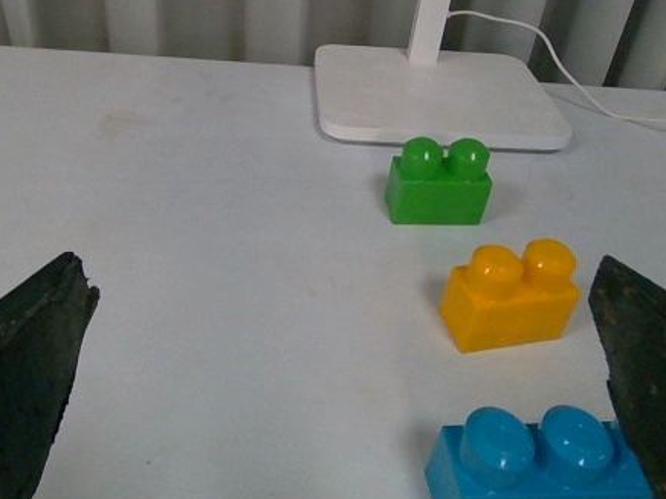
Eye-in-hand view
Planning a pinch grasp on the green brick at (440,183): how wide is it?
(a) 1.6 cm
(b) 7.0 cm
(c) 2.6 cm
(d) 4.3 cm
b

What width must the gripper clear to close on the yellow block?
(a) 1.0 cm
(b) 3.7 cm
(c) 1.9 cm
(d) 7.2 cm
d

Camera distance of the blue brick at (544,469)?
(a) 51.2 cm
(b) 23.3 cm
b

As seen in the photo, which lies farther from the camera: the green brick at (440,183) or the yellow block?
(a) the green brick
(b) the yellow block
a

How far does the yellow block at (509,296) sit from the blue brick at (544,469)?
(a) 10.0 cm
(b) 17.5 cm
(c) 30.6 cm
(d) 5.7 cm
a

